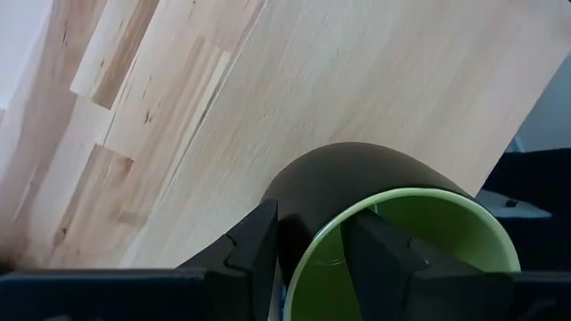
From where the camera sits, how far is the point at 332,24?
0.180 metres

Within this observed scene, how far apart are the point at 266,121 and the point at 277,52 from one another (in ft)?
0.143

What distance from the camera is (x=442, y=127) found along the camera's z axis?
19.9 cm

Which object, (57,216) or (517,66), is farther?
(57,216)

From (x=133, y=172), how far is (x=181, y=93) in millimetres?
106

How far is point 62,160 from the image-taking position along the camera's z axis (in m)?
0.314

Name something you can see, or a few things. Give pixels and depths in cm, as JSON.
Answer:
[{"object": "pale shelf", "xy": [267, 80], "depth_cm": 18.1}]

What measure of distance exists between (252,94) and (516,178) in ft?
4.452

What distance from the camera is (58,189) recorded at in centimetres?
31.9

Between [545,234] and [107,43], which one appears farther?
[545,234]

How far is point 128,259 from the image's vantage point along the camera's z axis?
343 mm

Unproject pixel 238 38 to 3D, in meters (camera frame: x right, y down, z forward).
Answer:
(-0.053, -0.136, 0.314)

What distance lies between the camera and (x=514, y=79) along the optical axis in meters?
0.198

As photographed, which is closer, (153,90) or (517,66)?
(517,66)

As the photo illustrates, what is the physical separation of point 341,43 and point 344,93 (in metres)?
0.031

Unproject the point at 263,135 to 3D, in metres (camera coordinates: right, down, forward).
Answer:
(-0.015, -0.018, 0.187)

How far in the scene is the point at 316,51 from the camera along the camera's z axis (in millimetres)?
182

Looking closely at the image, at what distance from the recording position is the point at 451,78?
19.4 cm
